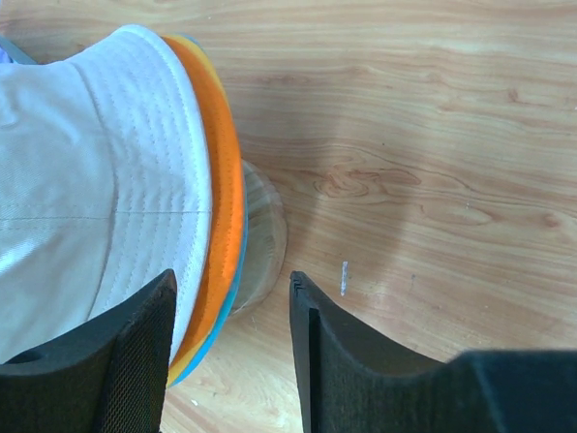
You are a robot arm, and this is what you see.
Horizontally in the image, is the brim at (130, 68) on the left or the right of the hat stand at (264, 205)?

Left

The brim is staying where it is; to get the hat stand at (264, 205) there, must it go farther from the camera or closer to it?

Closer

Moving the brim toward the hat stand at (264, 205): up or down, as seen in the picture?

Down

